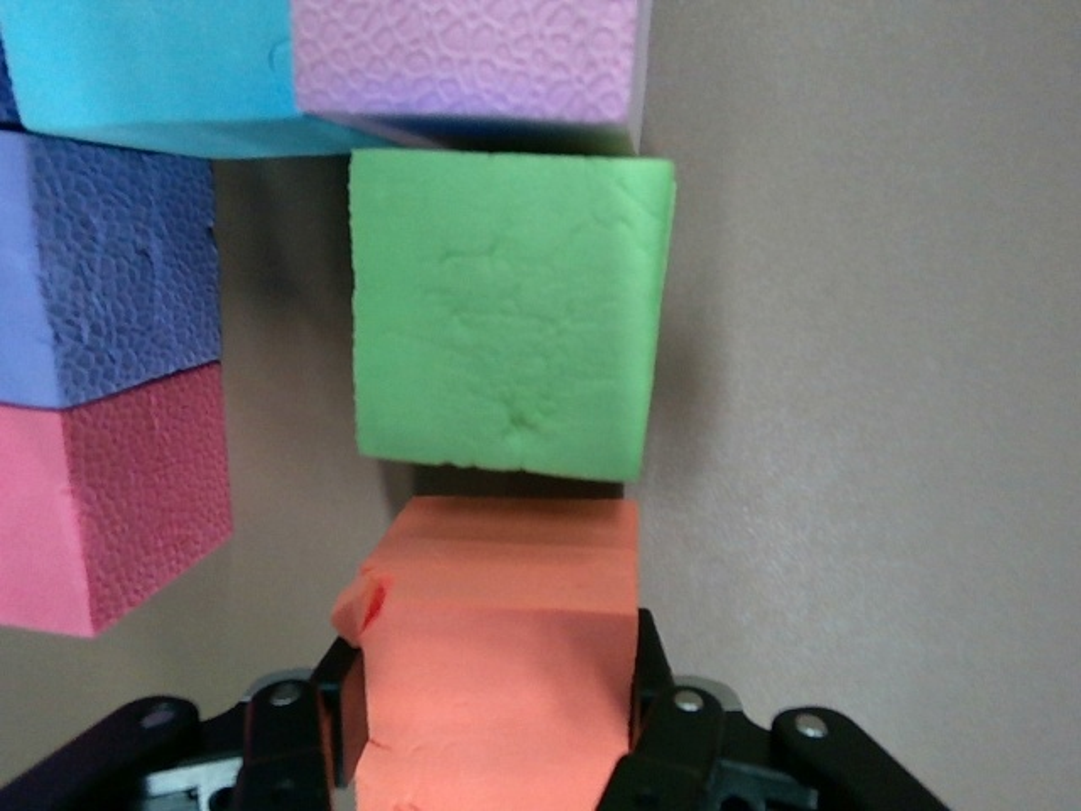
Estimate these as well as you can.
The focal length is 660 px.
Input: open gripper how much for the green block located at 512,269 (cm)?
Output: I'd say 5.8 cm.
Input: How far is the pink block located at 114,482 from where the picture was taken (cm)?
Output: Around 16.4 cm.
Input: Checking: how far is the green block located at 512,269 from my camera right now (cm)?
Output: I'd estimate 12.2 cm.
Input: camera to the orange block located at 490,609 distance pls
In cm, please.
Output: About 12.3 cm.
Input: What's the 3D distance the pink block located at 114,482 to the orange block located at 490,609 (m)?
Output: I'd say 0.109 m.
